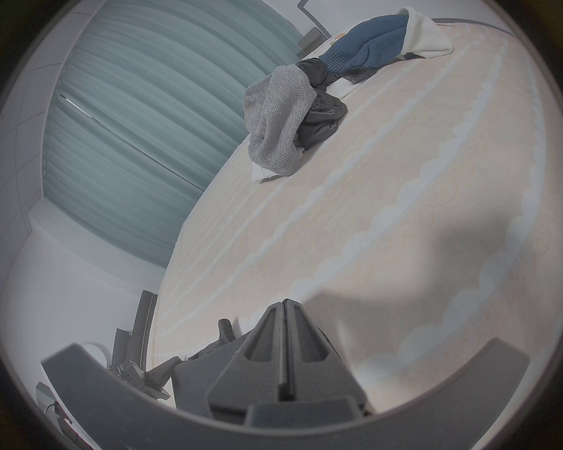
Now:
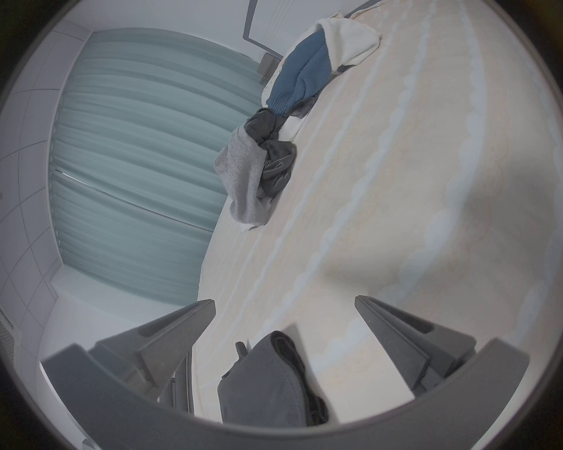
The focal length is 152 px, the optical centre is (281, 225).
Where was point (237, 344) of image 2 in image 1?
[222, 321]
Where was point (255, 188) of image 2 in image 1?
[296, 125]
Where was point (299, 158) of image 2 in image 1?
[352, 115]
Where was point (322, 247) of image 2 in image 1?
[401, 200]
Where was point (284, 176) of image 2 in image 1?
[330, 126]
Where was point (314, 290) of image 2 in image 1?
[386, 256]
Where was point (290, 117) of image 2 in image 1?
[342, 78]
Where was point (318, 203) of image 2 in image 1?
[388, 153]
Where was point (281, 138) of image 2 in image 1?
[329, 92]
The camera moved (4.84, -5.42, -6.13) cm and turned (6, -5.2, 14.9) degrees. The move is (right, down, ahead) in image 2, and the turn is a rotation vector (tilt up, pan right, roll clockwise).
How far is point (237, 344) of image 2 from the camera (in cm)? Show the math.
Match in image 1: (222, 321)
Lens distortion: too large to triangulate
Depth ≈ 20.0 cm
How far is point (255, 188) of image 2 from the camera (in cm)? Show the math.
Match in image 1: (296, 125)
Lens distortion: too large to triangulate
Depth ≈ 24.8 cm
